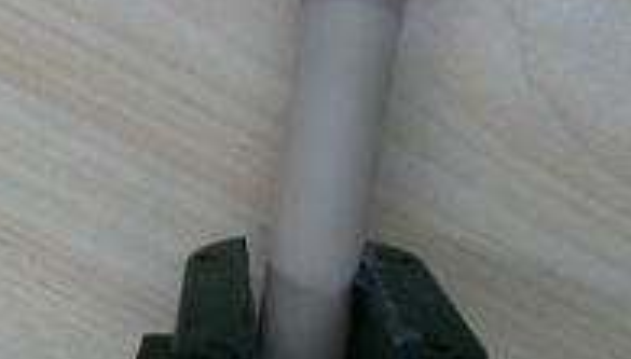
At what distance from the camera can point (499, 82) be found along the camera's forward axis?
12.0 centimetres

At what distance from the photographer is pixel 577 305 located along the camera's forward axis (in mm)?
118

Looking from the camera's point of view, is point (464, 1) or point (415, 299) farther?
point (464, 1)

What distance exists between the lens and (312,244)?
0.087m

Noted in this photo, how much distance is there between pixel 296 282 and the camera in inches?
3.43

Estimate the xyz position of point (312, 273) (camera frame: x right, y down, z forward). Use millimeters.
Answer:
(-1, 12, 87)

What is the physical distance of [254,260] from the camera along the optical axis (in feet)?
0.383

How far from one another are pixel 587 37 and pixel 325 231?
0.061m

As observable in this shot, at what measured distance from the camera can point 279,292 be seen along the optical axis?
0.288 ft

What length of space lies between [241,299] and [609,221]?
0.068 meters

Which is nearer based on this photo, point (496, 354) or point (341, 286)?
point (341, 286)

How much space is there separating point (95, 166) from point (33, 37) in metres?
0.025

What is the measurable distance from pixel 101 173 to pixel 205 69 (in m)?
0.025

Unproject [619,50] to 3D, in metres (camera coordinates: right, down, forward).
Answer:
(0.048, -0.020, 0.121)

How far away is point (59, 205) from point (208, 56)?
1.41 inches

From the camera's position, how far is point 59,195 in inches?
4.61

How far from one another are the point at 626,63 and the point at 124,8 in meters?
0.083

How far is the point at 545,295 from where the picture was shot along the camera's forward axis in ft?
0.386

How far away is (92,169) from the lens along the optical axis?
0.118 meters

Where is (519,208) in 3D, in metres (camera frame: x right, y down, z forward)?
(0.033, 0.005, 0.119)

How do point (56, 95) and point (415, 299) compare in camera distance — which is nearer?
point (415, 299)
